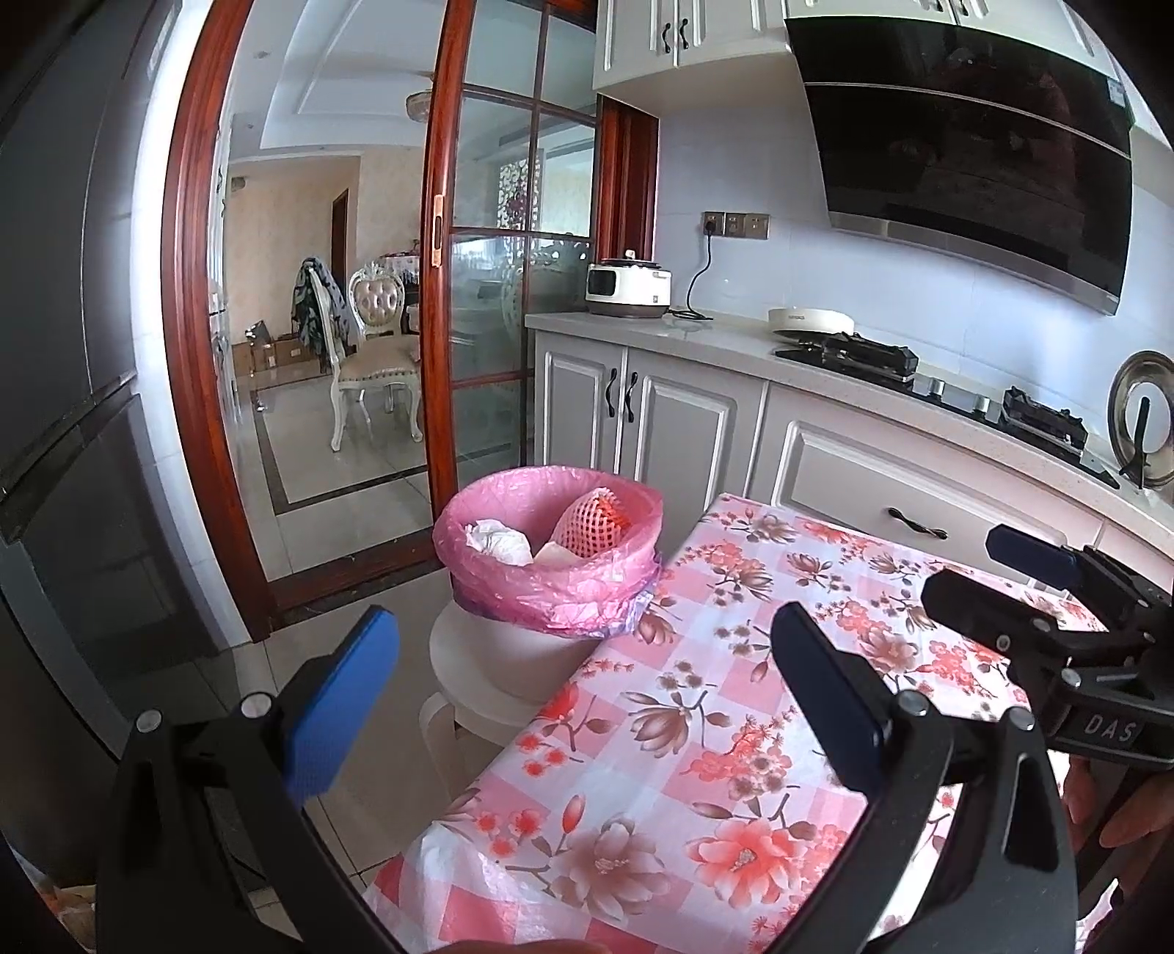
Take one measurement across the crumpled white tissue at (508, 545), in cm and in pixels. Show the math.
Physical span ~ 8.1 cm
Edges: (465, 527), (533, 556)
Span in pixels = sqrt((533 - 465)**2 + (556 - 527)**2) = 74 px
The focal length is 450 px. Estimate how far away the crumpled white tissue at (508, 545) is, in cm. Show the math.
Distance = focal length * physical span / span in pixels = 450 * 8.1 / 74 = 49.3 cm
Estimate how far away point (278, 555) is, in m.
1.413
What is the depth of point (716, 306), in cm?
145.3
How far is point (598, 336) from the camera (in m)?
1.116
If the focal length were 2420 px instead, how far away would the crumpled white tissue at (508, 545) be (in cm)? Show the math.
Distance = focal length * physical span / span in pixels = 2420 * 8.1 / 74 = 264.9 cm
